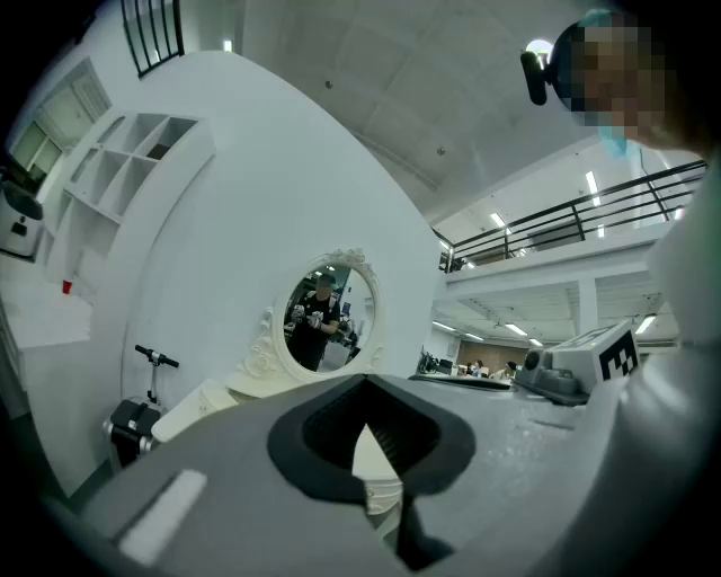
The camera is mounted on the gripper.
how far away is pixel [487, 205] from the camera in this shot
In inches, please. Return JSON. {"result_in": 154.5}
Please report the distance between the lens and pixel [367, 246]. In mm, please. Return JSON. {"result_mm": 969}
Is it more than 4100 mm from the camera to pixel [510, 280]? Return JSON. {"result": false}
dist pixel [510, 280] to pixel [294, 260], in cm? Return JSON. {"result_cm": 291.4}
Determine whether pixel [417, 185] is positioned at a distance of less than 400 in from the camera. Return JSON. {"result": true}
